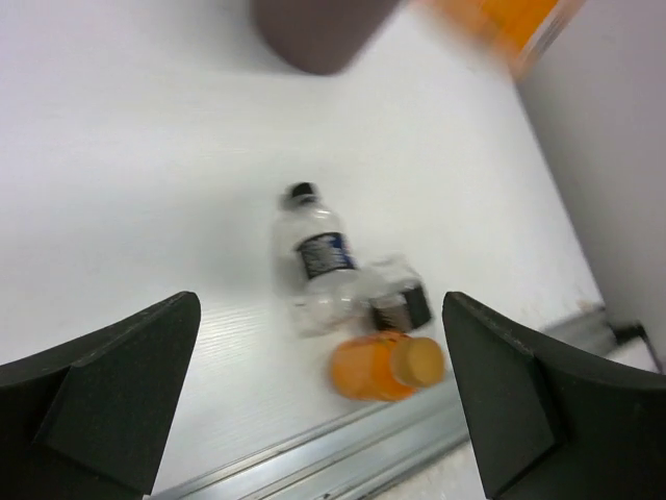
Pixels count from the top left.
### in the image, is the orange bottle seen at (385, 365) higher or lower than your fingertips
lower

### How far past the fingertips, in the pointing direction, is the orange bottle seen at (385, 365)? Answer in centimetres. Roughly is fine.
6 cm

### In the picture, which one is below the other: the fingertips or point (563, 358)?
point (563, 358)

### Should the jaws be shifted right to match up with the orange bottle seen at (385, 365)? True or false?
true

